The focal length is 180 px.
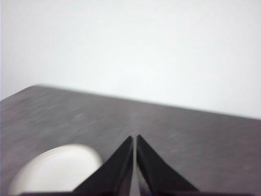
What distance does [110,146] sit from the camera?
0.60 meters

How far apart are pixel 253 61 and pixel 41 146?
766 mm

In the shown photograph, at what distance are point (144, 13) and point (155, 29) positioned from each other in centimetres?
6.9

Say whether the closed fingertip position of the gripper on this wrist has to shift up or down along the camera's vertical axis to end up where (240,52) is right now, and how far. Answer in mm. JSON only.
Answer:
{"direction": "up", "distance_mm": 183}

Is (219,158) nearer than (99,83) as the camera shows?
Yes

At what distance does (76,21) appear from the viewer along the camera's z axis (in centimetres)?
75.8

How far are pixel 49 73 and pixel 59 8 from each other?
1.069 feet

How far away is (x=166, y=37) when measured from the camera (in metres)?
0.68

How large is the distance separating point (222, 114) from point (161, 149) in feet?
1.11

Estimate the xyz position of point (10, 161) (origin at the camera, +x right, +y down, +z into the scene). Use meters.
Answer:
(-0.371, 0.192, 0.551)

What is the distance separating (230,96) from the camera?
71.7 cm

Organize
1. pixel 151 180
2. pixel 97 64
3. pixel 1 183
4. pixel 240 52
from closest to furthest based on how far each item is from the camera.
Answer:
pixel 151 180 < pixel 1 183 < pixel 240 52 < pixel 97 64

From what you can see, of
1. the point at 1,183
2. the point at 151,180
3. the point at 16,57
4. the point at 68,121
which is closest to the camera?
the point at 151,180

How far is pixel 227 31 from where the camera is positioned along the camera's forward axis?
0.61m

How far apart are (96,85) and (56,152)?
40.3 cm

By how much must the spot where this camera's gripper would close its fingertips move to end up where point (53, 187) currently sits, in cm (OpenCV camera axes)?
(-20.6, 19.9, 34.7)

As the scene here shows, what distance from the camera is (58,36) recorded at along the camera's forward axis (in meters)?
0.82

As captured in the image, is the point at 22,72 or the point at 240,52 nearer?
the point at 240,52

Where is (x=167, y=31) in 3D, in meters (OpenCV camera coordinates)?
(0.124, -0.237, 0.669)

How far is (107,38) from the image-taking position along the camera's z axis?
75.5 cm

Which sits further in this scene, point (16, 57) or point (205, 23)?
point (16, 57)

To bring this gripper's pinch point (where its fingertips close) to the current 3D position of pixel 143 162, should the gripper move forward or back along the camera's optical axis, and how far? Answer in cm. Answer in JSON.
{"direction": "back", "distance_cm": 3.3}

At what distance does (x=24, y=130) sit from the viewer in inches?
26.50

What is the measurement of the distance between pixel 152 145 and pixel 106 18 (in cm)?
50.5

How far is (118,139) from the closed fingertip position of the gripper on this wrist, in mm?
520

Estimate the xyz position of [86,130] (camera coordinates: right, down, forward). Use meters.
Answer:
(-0.173, 0.121, 0.672)

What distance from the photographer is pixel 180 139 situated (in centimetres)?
62.5
